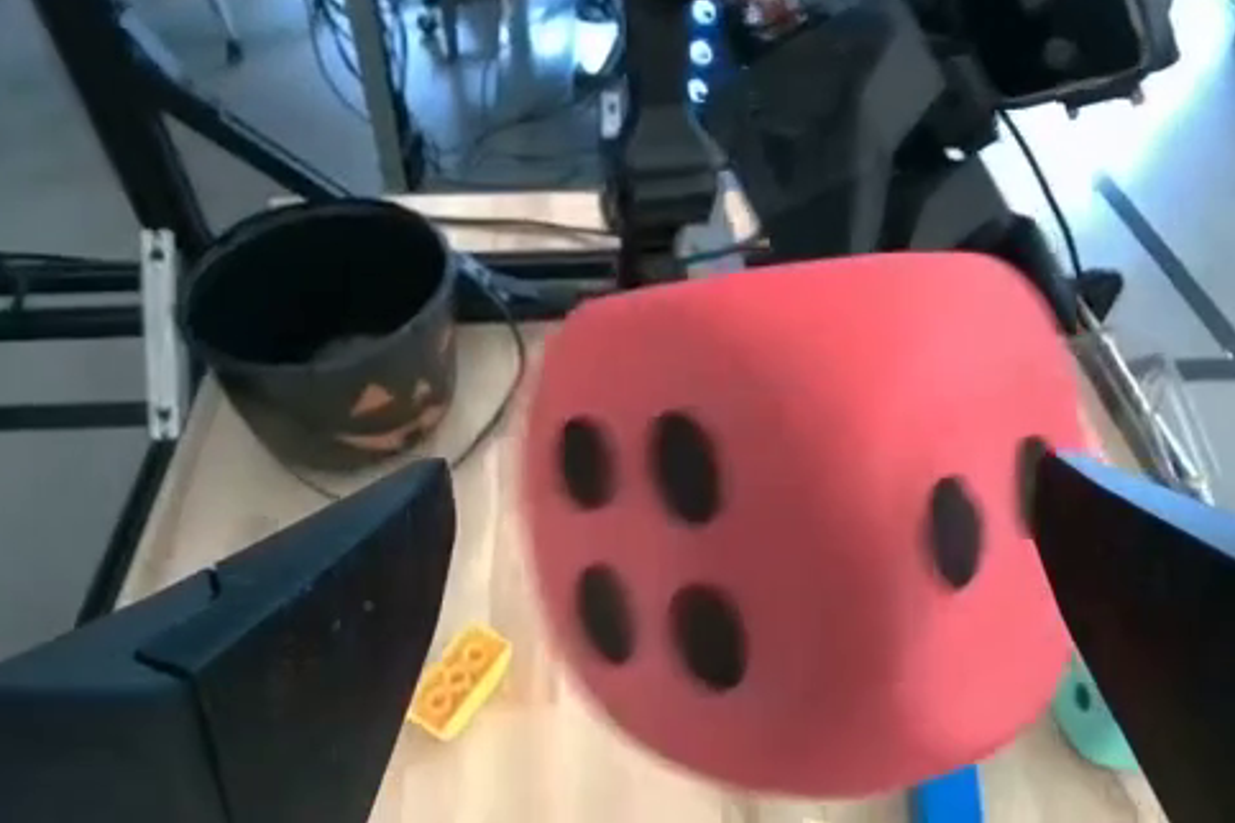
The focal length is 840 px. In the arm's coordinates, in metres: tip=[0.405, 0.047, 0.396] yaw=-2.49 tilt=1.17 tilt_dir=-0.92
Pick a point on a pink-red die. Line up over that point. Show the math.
Pink-red die: at (804, 543)
Where the gripper would land: (755, 575)
Offset right in the picture ≈ 0.006 m
Offset up in the picture ≈ 0.002 m
Picture right, in the arm's axes = (cos(yaw), sin(yaw)) = (cos(-2.49), sin(-2.49)) = (-0.795, -0.606)
Picture up, in the arm's axes = (-sin(yaw), cos(yaw)) = (0.606, -0.795)
Move = offset right × picture right + offset up × picture up = 0.006 × (-0.795, -0.606) + 0.002 × (0.606, -0.795) = (-0.004, -0.005) m
Target = tip + move = (0.405, 0.047) + (-0.004, -0.005) = (0.401, 0.042) m
Length of the move = √((-0.004)² + (-0.005)²) = 0.006 m
Already lined up (within 0.02 m)? 0.006 < 0.02, so yes
